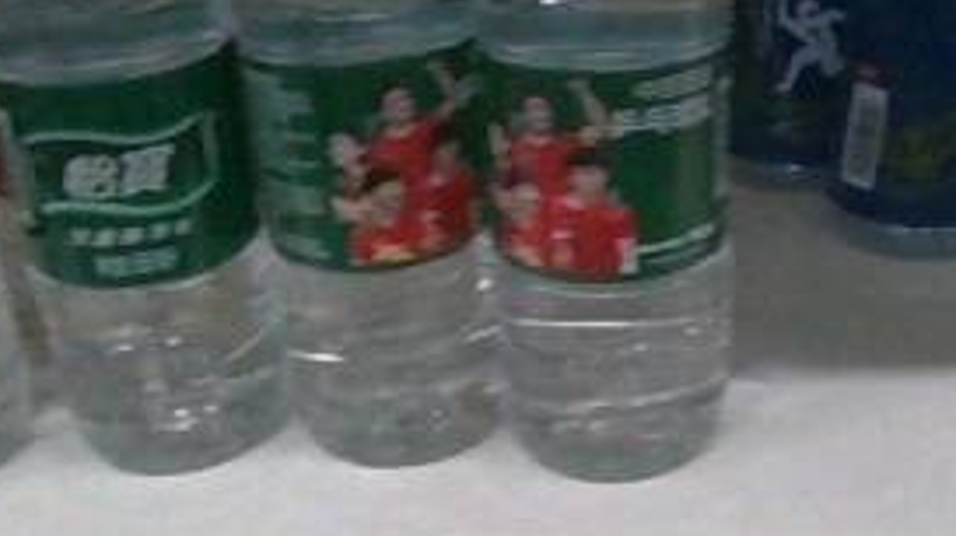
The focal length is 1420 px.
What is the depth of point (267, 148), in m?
0.346
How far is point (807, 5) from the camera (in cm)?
51.1
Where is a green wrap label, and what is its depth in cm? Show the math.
Pixel: (127, 173)
Edge pixels: (24, 190), (245, 157)
Apparent size = √((245 − 24)² + (190 − 157)²) = 223 px
Physical size ≈ 5.3 cm
Depth = focal length × physical size ÷ apparent size = 1420 × 5.3 ÷ 223 = 33.7 cm
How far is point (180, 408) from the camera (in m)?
0.379
